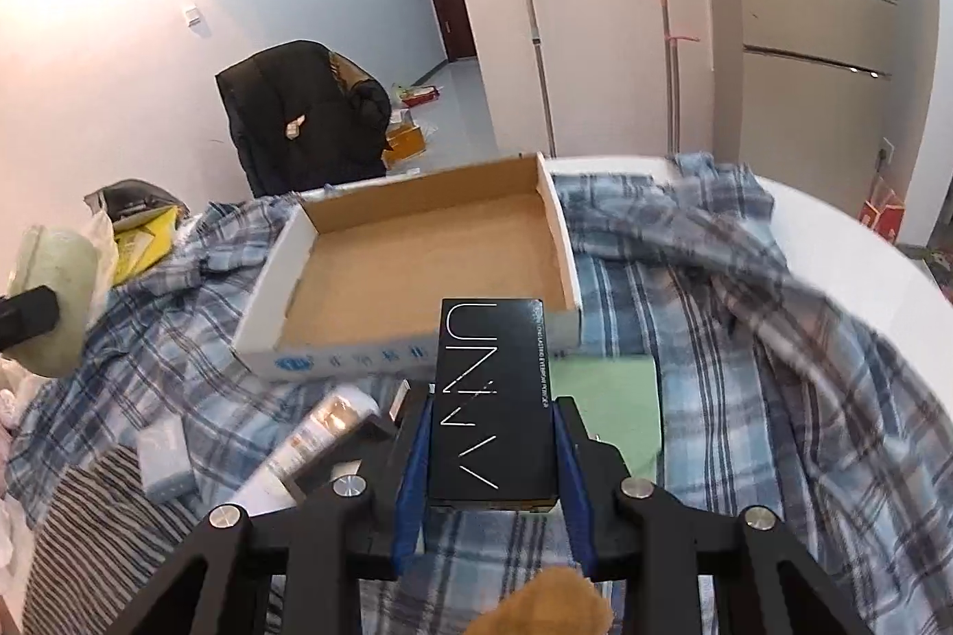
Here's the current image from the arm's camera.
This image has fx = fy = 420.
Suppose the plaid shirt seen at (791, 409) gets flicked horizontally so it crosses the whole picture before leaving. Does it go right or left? left
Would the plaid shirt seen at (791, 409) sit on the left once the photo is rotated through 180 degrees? yes
